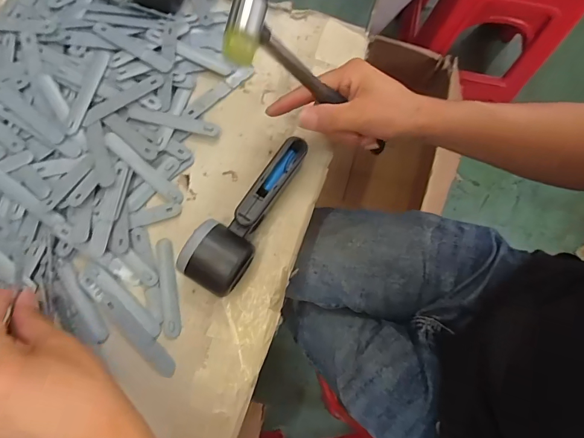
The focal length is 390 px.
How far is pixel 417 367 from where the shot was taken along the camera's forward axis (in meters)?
0.465

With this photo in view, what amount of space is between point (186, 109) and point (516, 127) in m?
0.339

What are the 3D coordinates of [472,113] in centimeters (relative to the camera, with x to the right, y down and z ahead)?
(17.6, -10.3, 37.7)

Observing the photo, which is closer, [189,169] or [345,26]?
[189,169]

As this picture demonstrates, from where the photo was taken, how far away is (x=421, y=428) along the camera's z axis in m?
0.442

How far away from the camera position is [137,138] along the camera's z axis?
1.298 ft

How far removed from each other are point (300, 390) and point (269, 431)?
13.5cm

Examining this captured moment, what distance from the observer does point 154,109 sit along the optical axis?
40.5 cm

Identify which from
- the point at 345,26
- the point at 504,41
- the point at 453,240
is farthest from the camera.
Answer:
the point at 504,41

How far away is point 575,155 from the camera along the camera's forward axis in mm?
389

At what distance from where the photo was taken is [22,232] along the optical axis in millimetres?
368

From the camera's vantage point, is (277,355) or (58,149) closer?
(58,149)

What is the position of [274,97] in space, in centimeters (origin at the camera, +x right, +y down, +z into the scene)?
(-2.0, -13.4, 42.4)

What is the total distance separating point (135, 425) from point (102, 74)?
0.338 meters

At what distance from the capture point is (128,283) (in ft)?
1.233

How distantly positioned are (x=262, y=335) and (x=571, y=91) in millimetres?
1467

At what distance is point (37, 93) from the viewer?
392 mm

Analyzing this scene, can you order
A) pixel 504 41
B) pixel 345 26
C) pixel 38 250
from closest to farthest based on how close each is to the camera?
pixel 38 250, pixel 345 26, pixel 504 41

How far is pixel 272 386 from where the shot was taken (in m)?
1.064

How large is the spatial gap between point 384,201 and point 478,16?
0.485 metres

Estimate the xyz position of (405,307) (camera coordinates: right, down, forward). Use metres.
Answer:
(0.147, 0.115, 0.499)

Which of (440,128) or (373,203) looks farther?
(373,203)

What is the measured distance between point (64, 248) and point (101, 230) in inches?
1.52
